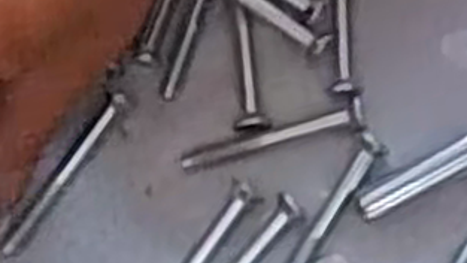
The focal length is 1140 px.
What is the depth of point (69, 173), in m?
0.335
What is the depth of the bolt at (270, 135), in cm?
34.3
